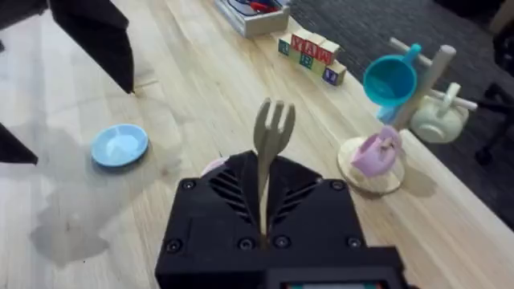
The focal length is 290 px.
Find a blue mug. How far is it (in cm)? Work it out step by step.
Pixel: (389, 76)
Edges: (387, 55), (405, 101)
Size in pixels = sqrt((405 - 387)^2 + (101 - 55)^2) = 49 px
Actual size ≈ 5.5 cm
Distance = focal length * actual size / size in pixels = 290 * 5.5 / 49 = 32.6 cm
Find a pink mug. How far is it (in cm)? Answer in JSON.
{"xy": [373, 152], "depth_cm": 35.8}
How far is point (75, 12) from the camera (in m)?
0.257
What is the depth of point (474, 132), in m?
1.725
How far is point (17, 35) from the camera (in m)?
0.602
